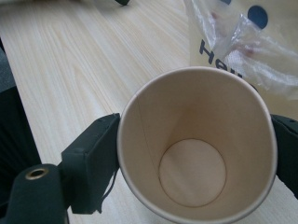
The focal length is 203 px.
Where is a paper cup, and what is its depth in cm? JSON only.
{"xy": [197, 144], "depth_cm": 16.3}
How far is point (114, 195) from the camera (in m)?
0.17
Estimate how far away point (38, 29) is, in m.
0.29
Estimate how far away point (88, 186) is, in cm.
6.5
